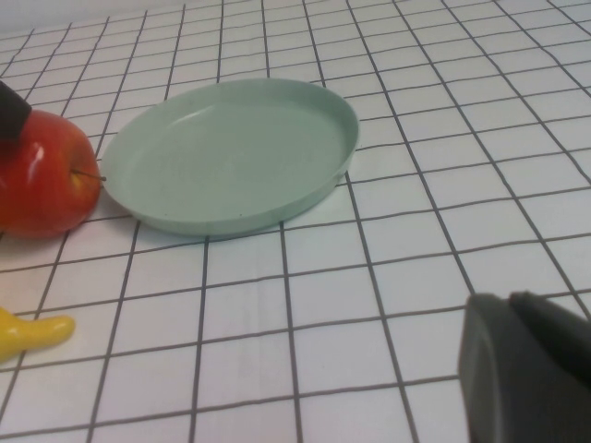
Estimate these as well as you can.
Query: Would you say the apple at (42,176) sits under 70 cm away from the camera? True or false?
Result: True
Query: Note to self: check how much farther point (281,73) is from the camera than the green-blue plate at (232,152). In cm, please. Leave out the unit.
Result: 9.4
Query: At what distance from the camera does point (417,280) appear, in cm? Leave out the unit.
Result: 32.0
Query: camera distance: point (295,261) less than point (28,388)? True or false?
Result: False
